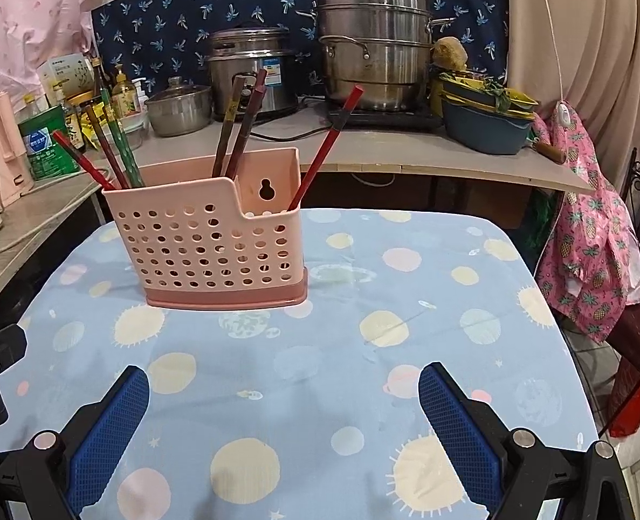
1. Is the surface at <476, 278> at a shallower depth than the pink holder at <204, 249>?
no
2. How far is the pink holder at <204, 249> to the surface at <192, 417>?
15.1 cm
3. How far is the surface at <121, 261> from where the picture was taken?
41.0 cm
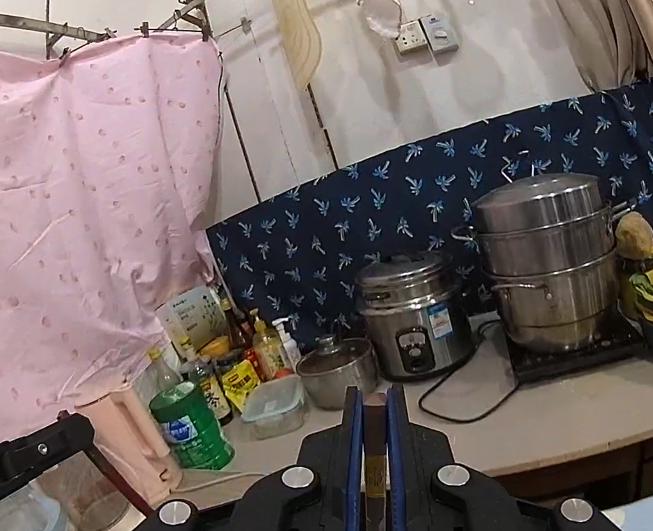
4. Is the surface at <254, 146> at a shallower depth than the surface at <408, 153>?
no
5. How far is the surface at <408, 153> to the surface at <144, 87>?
78.6 cm
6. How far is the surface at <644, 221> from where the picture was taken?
65.8 cm
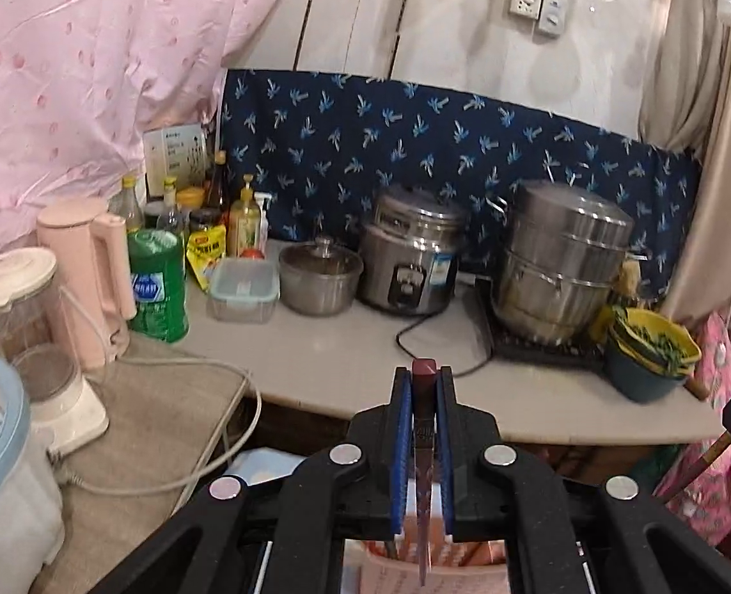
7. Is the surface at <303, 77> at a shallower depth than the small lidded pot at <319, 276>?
no
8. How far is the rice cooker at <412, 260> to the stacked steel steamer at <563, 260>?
31.2 cm
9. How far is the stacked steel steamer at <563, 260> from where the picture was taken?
69.0 cm
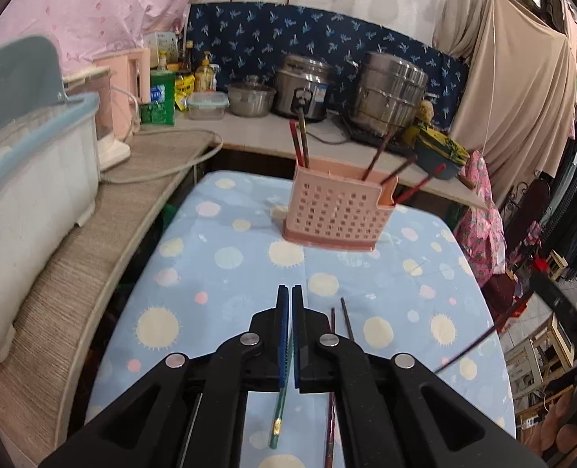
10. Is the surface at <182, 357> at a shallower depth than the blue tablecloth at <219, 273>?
yes
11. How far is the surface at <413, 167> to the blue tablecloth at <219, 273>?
79.4 cm
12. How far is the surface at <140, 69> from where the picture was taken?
40.4 cm
